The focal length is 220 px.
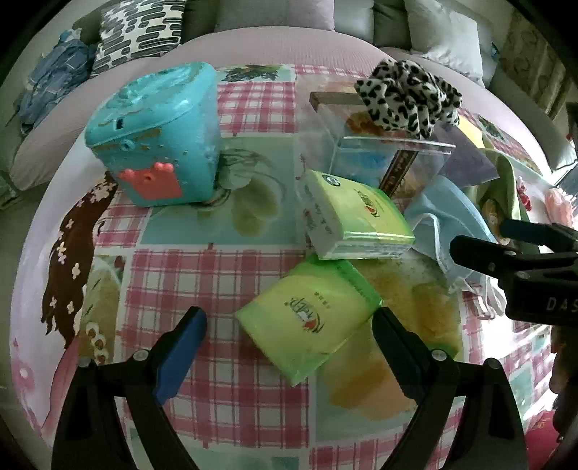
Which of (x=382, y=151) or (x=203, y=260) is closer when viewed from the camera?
(x=382, y=151)

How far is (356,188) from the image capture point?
0.391 feet

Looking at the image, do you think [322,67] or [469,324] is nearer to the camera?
[469,324]

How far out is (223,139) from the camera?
0.18m

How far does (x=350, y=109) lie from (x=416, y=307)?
0.13 m

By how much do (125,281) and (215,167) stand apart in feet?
0.34

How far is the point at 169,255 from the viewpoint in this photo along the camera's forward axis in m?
0.13

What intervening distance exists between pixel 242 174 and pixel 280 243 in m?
0.07

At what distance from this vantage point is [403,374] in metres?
0.07

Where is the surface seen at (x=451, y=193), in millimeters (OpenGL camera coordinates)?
(128, 43, -136)

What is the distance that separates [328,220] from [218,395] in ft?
0.37

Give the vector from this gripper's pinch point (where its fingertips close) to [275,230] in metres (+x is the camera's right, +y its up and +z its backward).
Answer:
(-0.008, 0.046, -0.015)

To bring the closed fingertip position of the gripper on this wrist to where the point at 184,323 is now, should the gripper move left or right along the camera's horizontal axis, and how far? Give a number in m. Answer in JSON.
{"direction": "left", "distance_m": 0.048}

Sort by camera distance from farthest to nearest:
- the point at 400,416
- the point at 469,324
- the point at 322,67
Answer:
1. the point at 322,67
2. the point at 469,324
3. the point at 400,416

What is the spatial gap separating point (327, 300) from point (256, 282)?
0.151 feet

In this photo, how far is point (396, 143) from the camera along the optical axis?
0.11 metres

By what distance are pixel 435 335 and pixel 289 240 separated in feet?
0.39

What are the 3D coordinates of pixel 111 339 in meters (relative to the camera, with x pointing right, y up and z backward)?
(-0.121, -0.062, -0.106)

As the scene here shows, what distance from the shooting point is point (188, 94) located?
0.08 m

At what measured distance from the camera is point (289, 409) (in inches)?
3.94

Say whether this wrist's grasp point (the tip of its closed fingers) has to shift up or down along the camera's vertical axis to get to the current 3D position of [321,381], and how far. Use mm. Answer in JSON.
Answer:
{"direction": "down", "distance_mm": 39}

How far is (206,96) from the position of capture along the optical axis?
0.10 meters

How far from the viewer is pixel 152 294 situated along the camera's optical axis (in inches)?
4.82

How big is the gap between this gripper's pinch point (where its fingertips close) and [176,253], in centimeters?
8.0

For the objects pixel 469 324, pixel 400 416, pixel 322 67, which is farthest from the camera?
pixel 322 67

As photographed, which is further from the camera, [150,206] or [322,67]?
[322,67]

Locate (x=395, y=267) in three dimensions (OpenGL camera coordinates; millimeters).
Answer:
(72, -13, -137)
